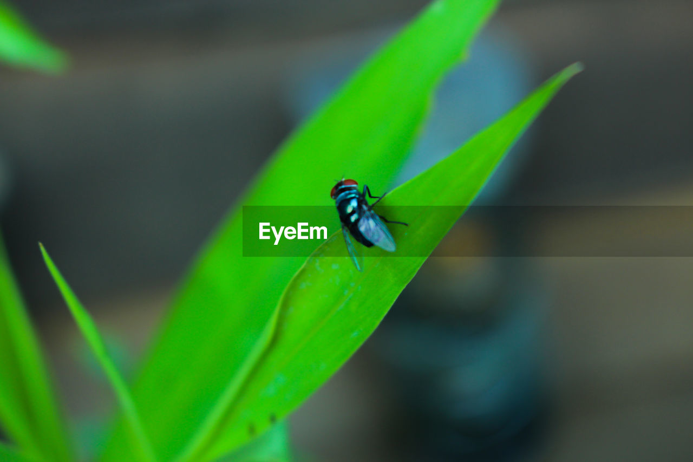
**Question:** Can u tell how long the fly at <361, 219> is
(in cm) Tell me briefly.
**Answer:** Approximately 1.0 centimetres.

